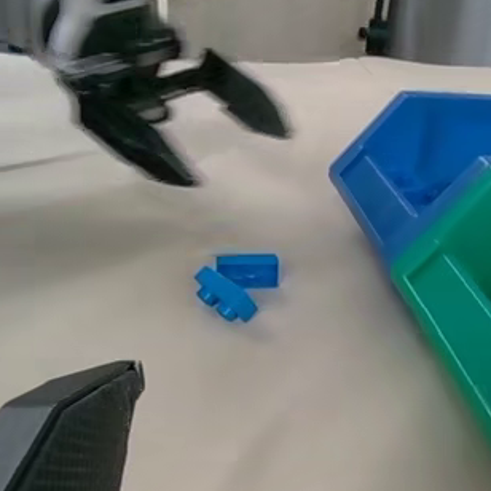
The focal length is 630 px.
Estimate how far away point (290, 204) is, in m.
0.401
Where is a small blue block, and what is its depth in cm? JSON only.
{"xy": [252, 270], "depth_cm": 31.2}
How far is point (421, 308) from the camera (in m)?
0.263
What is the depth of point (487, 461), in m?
0.232
